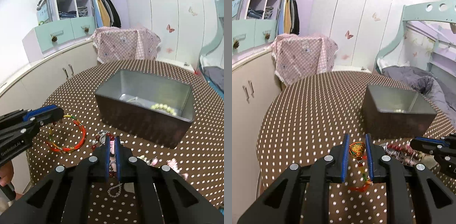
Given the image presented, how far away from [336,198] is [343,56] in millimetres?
1691

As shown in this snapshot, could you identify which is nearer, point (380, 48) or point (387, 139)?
point (387, 139)

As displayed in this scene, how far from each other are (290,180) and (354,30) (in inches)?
67.62

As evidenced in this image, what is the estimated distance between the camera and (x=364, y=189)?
125mm

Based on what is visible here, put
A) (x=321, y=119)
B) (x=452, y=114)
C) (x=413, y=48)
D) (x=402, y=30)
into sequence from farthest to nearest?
(x=413, y=48) > (x=402, y=30) > (x=452, y=114) > (x=321, y=119)

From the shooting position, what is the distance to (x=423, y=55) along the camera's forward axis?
4.917 ft

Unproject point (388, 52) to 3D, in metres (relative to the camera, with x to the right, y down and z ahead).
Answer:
(0.665, -0.926, 1.488)

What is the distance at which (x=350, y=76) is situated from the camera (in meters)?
0.42

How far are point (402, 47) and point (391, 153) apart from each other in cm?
189.9

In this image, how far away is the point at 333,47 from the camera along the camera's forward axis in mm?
1238

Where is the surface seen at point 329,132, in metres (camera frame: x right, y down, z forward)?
(-0.027, 0.037, 0.202)

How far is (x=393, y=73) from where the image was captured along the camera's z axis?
1.29 m

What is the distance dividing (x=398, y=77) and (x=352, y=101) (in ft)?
3.93

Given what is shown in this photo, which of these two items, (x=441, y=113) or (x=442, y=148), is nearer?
(x=442, y=148)

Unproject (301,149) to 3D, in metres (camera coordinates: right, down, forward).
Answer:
(-0.071, 0.060, 0.169)

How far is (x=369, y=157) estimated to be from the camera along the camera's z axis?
80 millimetres

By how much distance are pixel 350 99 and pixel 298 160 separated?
0.20m

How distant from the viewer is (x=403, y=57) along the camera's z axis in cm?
155.0

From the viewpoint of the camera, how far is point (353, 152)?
0.378ft

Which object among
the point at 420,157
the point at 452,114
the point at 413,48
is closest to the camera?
the point at 420,157

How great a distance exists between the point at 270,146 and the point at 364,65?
173.6 cm

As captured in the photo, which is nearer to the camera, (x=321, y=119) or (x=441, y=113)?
(x=321, y=119)

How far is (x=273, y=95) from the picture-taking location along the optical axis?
0.89 metres
